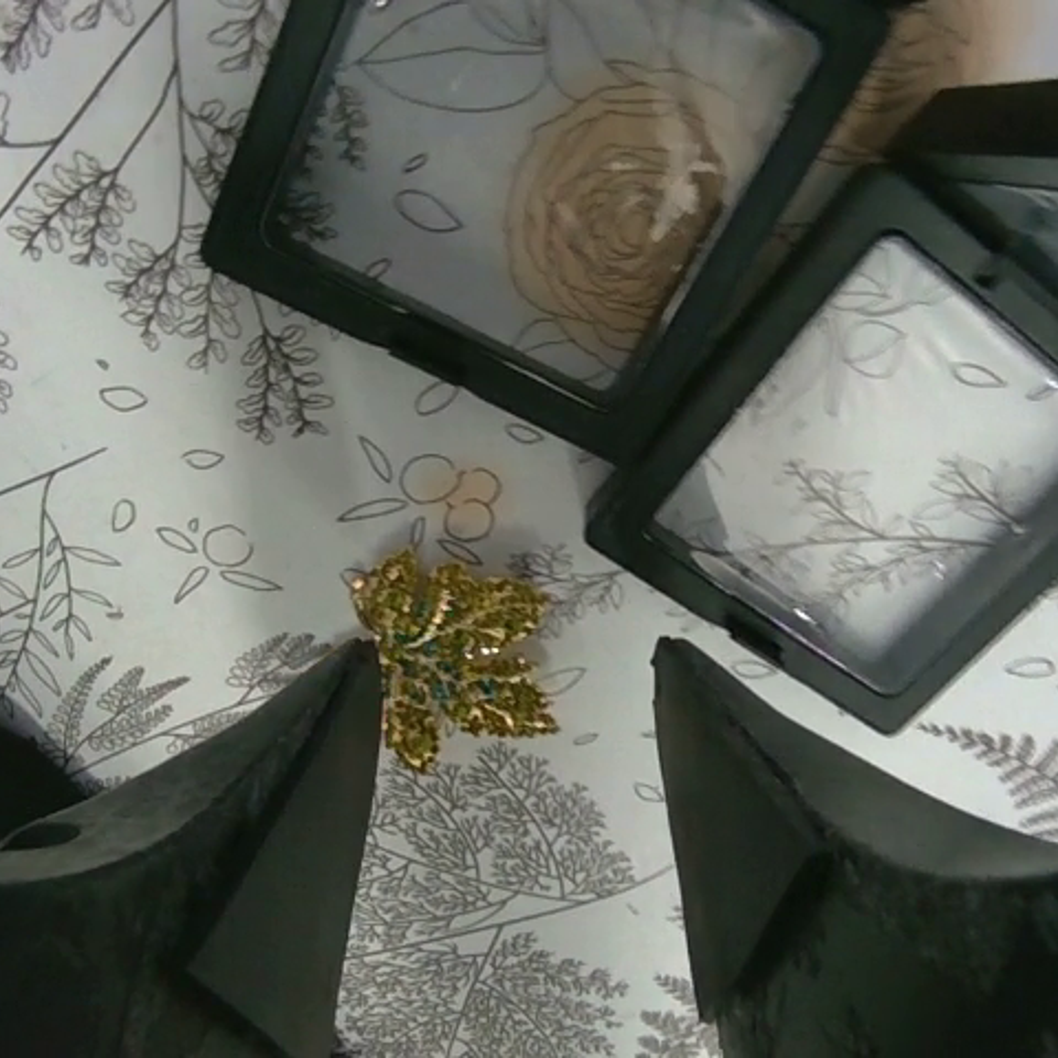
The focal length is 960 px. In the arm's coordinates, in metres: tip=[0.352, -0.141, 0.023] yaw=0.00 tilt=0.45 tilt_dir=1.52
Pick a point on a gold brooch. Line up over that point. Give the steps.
Gold brooch: at (444, 616)
Where the gripper would land: (513, 610)
Offset right in the picture ≈ -0.012 m
Offset up in the picture ≈ -0.001 m
Picture right, in the arm's axes = (cos(yaw), sin(yaw)) = (cos(0.00), sin(0.00)) = (1.000, 0.000)
Picture up, in the arm's axes = (-sin(yaw), cos(yaw)) = (0.000, 1.000)
Move = offset right · picture right + offset up · picture up = -0.012 · (1.000, 0.000) + (-0.001) · (0.000, 1.000) = (-0.012, -0.001) m
Goal = tip + move = (0.352, -0.141) + (-0.012, -0.001) = (0.340, -0.142) m
Distance to move = √((-0.012)² + (-0.001)²) = 0.012 m
Lined up before moving (within 0.02 m)? 0.012 < 0.02, so yes
